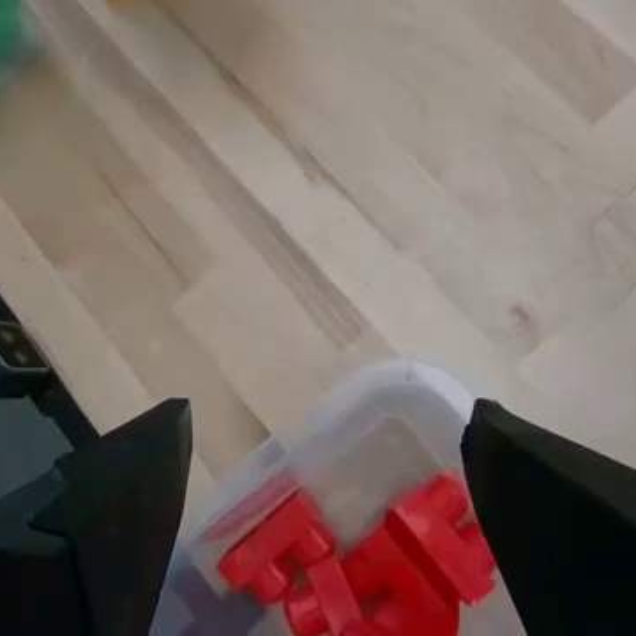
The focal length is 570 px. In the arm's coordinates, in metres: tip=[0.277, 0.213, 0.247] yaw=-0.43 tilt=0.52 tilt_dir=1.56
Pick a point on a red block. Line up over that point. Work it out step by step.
Red block: at (288, 539)
Spot straight below the gripper: (390, 395)
Offset right in the image ≈ -0.056 m
Offset up in the image ≈ -0.081 m
Image right, in the arm's axes = (cos(yaw), sin(yaw)) = (cos(-0.43), sin(-0.43)) = (0.909, -0.417)
Image up, in the arm's axes = (-sin(yaw), cos(yaw)) = (0.417, 0.909)
Move = offset right × image right + offset up × image up = -0.056 × (0.909, -0.417) + (-0.081) × (0.417, 0.909) = (-0.085, -0.050) m
Target = tip + move = (0.277, 0.213) + (-0.085, -0.050) = (0.192, 0.163) m
Distance to move = √((-0.085)² + (-0.050)²) = 0.099 m
Already lined up (within 0.02 m)? 0.099 ≥ 0.02, so no
